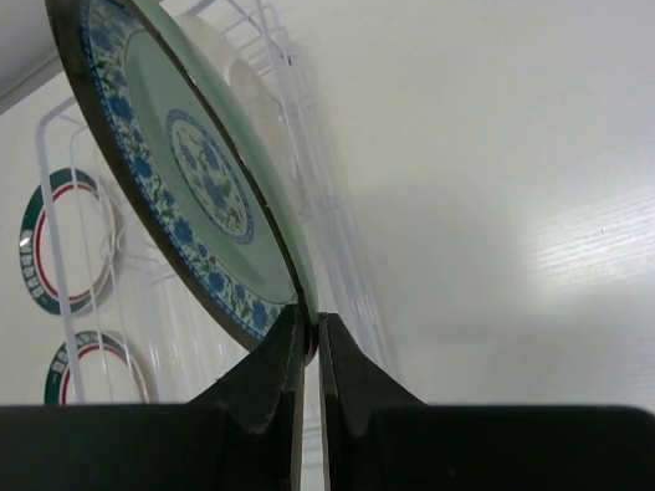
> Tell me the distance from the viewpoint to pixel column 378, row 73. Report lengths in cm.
47.2
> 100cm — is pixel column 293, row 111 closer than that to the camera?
yes
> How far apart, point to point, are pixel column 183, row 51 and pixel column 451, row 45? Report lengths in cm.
37.6
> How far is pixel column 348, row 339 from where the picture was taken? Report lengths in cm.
11.5
